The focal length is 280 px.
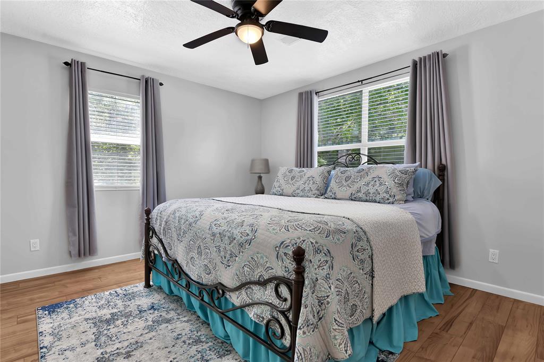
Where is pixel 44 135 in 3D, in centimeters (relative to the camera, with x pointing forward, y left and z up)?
(302, 242, 48)

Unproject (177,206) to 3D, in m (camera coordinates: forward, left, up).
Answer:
(2.43, 0.81, -0.22)

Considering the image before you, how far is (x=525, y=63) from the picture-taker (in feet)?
8.05

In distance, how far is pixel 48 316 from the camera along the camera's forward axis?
2117mm

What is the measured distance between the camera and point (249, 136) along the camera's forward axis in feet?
16.4

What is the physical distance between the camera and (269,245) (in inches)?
56.5

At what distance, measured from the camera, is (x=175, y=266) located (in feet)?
7.22

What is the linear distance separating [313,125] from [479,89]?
6.68 ft

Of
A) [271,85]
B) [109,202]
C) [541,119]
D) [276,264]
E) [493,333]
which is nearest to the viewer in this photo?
[276,264]

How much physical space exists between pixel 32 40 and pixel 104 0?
1327 millimetres

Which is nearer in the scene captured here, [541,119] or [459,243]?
[541,119]

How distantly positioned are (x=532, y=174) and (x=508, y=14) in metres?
1.41

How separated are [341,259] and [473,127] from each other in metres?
2.29

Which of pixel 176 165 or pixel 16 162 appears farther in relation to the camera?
pixel 176 165

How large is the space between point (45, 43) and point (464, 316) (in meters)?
4.69

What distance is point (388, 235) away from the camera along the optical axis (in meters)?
1.78

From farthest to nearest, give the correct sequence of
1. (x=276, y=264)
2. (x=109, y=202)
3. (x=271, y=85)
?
(x=271, y=85) → (x=109, y=202) → (x=276, y=264)

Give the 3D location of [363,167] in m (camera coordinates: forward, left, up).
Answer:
(2.94, -0.95, 0.14)

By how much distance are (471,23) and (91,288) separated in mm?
4307

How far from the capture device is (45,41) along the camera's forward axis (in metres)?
2.98

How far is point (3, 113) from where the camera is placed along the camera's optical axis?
110 inches

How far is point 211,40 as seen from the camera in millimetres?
2152
